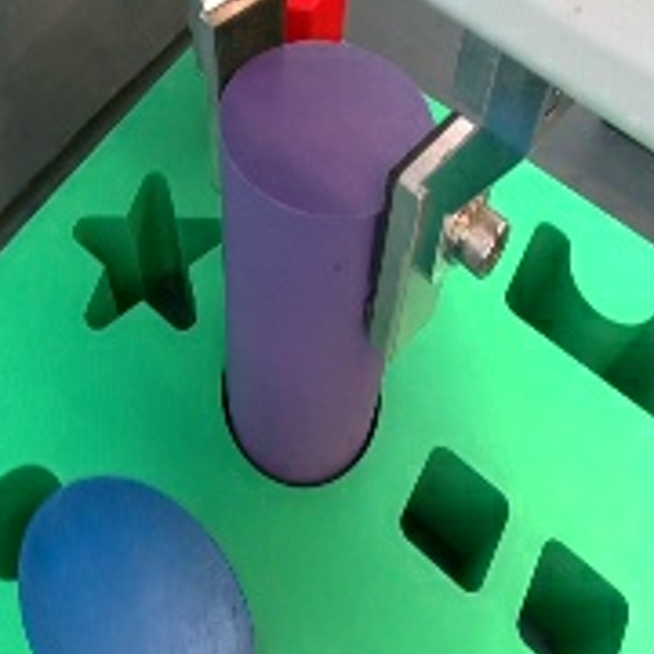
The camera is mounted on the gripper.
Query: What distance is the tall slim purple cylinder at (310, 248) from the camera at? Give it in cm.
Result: About 12.2 cm.
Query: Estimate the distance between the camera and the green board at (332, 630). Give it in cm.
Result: About 15.6 cm.
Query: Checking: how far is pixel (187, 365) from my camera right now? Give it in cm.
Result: About 18.5 cm.
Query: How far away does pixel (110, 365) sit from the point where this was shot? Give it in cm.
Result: About 18.2 cm.
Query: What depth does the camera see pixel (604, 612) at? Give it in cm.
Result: About 17.9 cm.
